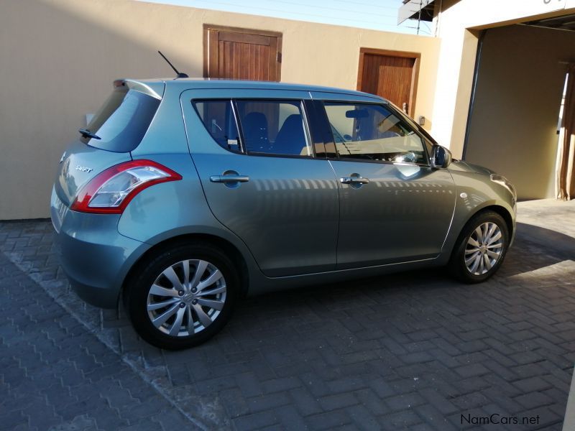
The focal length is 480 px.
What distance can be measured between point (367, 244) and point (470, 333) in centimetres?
105

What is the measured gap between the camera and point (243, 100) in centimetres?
347

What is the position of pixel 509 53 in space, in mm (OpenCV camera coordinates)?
(3859, -2821, 8273)

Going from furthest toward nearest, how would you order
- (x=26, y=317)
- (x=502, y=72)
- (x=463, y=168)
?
(x=502, y=72)
(x=463, y=168)
(x=26, y=317)

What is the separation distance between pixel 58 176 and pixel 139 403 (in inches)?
72.1

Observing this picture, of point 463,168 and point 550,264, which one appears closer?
point 463,168

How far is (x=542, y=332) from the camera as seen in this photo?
3.84m

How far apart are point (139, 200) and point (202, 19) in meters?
4.29

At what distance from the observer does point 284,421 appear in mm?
2678

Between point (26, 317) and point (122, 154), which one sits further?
point (26, 317)

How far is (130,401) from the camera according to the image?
2.79 meters

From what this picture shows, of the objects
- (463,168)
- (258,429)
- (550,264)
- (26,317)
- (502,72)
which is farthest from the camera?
(502,72)

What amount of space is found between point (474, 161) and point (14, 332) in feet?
24.9

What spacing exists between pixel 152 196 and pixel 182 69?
4.02 m

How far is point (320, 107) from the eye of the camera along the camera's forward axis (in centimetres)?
377

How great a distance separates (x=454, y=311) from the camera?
4.10 metres

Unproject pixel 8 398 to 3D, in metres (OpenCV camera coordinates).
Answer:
(-1.63, 1.07, 2.77)

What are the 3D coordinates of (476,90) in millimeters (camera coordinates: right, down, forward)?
(3171, -2108, 7988)

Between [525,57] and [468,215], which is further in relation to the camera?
[525,57]

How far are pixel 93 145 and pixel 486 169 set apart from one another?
3.66 m

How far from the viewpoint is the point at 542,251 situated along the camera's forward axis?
599 cm

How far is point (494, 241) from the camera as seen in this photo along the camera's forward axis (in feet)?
15.3

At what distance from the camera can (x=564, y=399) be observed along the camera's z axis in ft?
9.77
